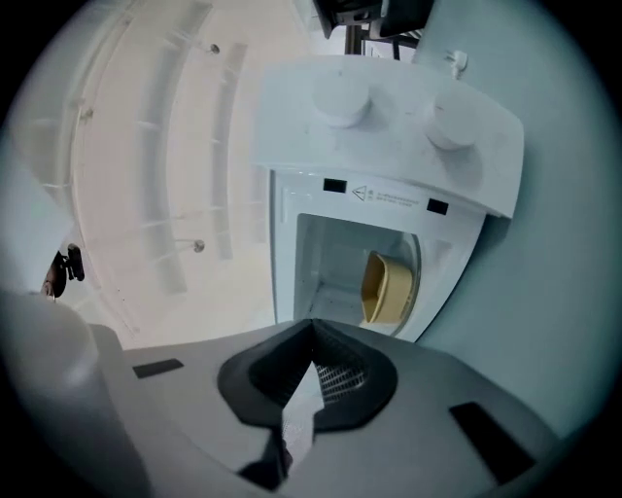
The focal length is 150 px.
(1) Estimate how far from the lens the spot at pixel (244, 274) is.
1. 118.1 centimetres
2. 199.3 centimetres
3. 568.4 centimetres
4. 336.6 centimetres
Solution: 4. 336.6 centimetres
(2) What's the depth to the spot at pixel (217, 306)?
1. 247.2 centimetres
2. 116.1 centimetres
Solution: 1. 247.2 centimetres
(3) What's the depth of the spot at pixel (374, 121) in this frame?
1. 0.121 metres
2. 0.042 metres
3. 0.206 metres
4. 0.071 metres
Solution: 4. 0.071 metres
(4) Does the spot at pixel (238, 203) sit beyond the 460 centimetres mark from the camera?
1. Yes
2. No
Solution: 2. No
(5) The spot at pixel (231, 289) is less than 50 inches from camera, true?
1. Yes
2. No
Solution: 2. No
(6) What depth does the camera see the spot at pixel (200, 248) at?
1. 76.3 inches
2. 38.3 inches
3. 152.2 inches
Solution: 1. 76.3 inches
